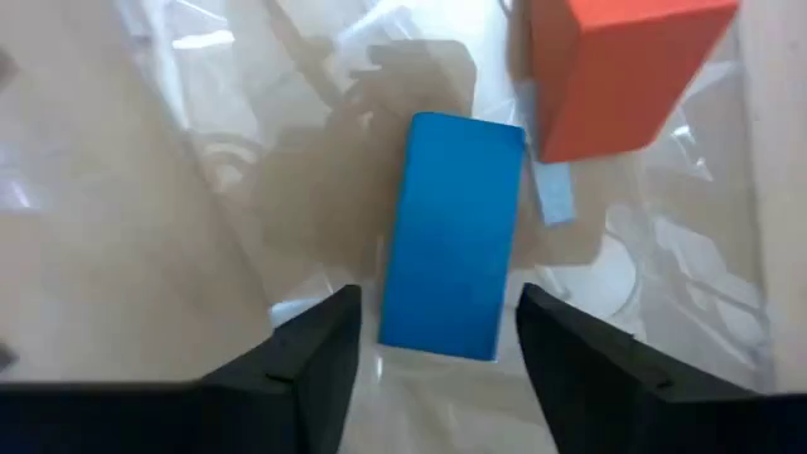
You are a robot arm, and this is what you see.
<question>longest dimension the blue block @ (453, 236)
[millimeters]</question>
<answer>Roughly 57 mm.</answer>
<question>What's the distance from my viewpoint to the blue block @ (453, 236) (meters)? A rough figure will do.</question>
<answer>About 0.10 m.</answer>
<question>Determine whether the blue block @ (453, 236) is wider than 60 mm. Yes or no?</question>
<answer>no</answer>
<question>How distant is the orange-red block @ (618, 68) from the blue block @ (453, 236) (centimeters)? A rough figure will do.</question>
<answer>About 5 cm.</answer>
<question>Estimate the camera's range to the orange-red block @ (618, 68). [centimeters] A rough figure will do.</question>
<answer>Roughly 8 cm.</answer>
